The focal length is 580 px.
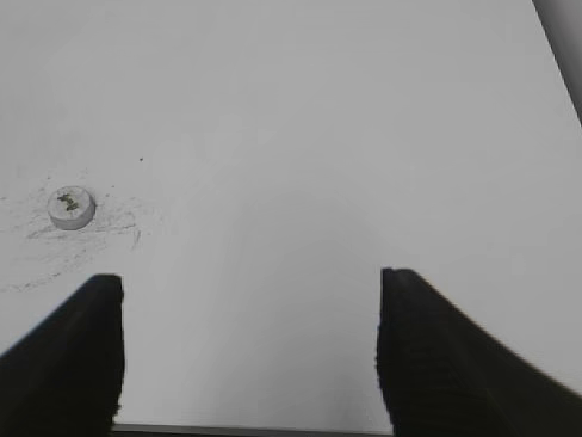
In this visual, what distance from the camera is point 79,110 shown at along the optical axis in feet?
1.474

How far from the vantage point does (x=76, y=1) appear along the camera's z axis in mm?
517

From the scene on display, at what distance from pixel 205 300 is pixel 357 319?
0.317 feet

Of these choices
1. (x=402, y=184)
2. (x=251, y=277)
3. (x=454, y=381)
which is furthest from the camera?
(x=402, y=184)

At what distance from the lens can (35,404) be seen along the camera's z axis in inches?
2.91

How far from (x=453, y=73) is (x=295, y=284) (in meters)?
0.248

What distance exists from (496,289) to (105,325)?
34.0cm

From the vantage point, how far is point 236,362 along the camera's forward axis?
0.354m

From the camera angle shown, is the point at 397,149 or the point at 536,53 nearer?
the point at 397,149

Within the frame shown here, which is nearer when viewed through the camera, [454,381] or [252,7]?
[454,381]

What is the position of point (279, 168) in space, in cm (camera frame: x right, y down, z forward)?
(-0.8, -3.7, 43.5)

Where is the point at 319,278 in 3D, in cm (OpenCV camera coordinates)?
(1.8, 4.0, 38.9)

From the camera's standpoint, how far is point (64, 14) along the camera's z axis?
50.6 centimetres

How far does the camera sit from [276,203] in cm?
41.7

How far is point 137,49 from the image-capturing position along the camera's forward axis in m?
0.490

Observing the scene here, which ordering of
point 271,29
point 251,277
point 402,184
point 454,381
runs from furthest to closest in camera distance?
1. point 271,29
2. point 402,184
3. point 251,277
4. point 454,381

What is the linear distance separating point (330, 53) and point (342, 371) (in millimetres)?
280

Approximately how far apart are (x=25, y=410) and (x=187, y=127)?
39.2cm

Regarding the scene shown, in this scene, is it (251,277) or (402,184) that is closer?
(251,277)

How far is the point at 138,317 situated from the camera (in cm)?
36.3

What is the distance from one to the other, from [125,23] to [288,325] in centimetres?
31.2

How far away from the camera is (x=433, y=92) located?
0.492 meters

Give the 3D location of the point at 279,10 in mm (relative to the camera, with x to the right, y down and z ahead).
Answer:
(-10, -192, 533)
